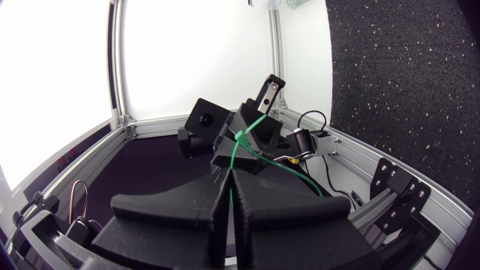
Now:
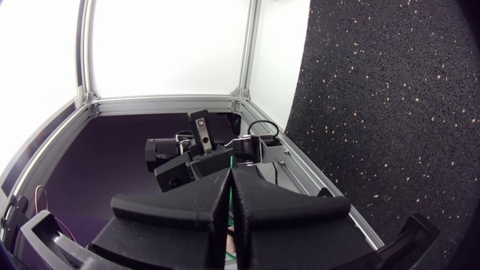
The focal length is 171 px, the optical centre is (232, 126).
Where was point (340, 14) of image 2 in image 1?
[353, 5]
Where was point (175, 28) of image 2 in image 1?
[206, 47]
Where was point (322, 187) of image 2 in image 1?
[379, 158]
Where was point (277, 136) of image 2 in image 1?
[324, 129]
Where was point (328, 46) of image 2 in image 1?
[351, 34]
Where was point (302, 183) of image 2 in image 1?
[357, 164]
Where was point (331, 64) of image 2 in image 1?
[358, 48]
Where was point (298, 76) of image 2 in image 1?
[332, 69]
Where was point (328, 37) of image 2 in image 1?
[349, 27]
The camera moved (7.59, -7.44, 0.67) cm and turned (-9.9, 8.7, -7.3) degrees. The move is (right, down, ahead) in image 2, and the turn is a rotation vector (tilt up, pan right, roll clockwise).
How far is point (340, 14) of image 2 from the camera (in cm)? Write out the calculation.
Match in image 1: (353, 5)
Lens distortion: too large to triangulate
Depth ≈ 25.5 cm
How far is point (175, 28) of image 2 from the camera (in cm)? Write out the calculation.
Match in image 1: (206, 47)
Lens distortion: too large to triangulate
Depth ≈ 59.7 cm
